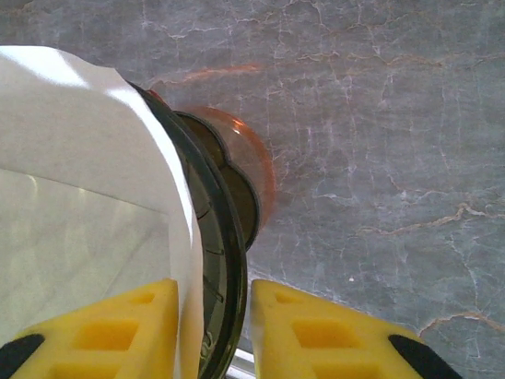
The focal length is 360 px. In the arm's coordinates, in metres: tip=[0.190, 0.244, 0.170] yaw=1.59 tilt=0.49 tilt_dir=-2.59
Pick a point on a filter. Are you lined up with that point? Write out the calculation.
Filter: at (35, 173)
Where the gripper would land: (215, 296)
Gap right in the picture ~ -0.068 m
Gap up in the picture ~ 0.029 m
Picture right, in the arm's axes = (cos(yaw), sin(yaw)) = (cos(1.59), sin(1.59)) = (-0.019, 1.000)
Picture up, in the arm's axes = (-sin(yaw), cos(yaw)) = (-1.000, -0.019)
Move = gap right * picture right + gap up * picture up = -0.068 * (-0.019, 1.000) + 0.029 * (-1.000, -0.019) = (-0.028, -0.069) m
New position = tip + move = (0.190, 0.244) + (-0.028, -0.069) = (0.162, 0.175) m
Length of the move = sqrt((-0.028)**2 + (-0.069)**2) = 0.074 m
Lined up (within 0.02 m)? 0.074 >= 0.02, so no
